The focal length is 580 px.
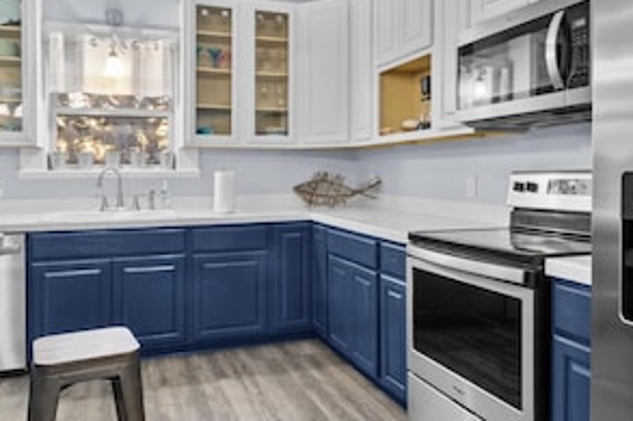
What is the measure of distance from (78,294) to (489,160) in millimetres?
2405

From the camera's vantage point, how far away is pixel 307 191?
439 centimetres

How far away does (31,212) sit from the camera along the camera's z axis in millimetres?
3758

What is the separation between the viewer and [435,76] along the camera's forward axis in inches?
119

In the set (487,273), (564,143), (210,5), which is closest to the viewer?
(487,273)

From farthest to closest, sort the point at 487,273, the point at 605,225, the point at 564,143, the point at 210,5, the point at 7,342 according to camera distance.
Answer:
the point at 210,5
the point at 7,342
the point at 564,143
the point at 487,273
the point at 605,225

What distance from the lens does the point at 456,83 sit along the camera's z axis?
2796mm

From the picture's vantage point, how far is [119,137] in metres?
4.04

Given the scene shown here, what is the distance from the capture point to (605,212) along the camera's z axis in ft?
4.63

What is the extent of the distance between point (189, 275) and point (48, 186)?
120cm

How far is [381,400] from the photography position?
9.83 feet

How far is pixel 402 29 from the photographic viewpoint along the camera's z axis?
10.9 feet

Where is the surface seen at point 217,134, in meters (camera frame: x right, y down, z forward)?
(-0.70, -0.54, 4.01)

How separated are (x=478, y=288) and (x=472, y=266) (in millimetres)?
80

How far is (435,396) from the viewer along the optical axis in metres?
2.41

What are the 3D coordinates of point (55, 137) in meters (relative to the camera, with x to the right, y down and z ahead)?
(-1.79, -0.51, 3.88)

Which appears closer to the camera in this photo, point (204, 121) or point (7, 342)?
point (7, 342)

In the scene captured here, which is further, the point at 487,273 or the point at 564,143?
the point at 564,143

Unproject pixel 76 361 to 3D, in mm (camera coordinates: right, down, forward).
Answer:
(-693, 427, 1702)

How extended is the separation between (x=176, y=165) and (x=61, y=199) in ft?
2.62

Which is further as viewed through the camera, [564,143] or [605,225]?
[564,143]

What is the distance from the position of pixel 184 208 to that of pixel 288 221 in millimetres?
813

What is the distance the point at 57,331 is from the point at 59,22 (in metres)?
2.01
